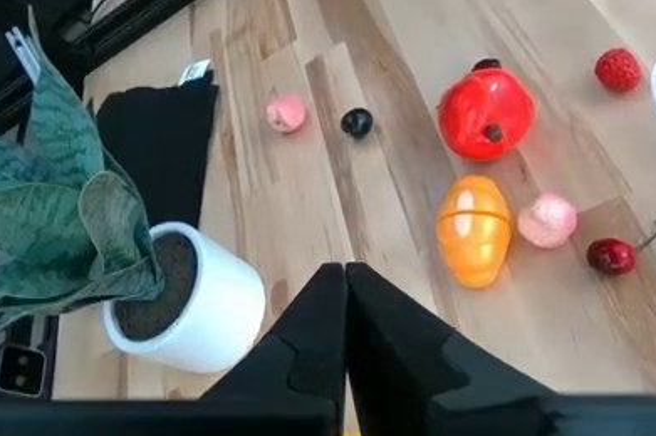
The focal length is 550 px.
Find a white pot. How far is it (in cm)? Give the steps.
Pixel: (207, 341)
Endpoints: (155, 360), (224, 250)
Size in the image = √((224 − 155)² + (360 − 250)²) = 130 px
Actual size ≈ 8.8 cm
Distance from the camera = focal length × actual size ÷ size in the image = 550 × 8.8 ÷ 130 = 37.2 cm
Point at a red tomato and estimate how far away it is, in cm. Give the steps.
Pixel: (485, 106)
Endpoints: (448, 144), (523, 86)
Size in the image = √((523 − 448)² + (144 − 86)²) = 95 px
Actual size ≈ 5.8 cm
Distance from the camera = focal length × actual size ÷ size in the image = 550 × 5.8 ÷ 95 = 33.6 cm
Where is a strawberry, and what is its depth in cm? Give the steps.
Pixel: (616, 71)
Endpoints: (602, 54), (634, 86)
Size in the image = √((634 − 602)² + (86 − 54)²) = 45 px
Actual size ≈ 2.8 cm
Distance from the camera = focal length × actual size ÷ size in the image = 550 × 2.8 ÷ 45 = 34.2 cm
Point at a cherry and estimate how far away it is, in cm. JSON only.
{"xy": [609, 255], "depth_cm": 29.2}
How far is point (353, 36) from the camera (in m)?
0.511
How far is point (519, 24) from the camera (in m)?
0.417
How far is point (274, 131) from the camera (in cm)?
50.4
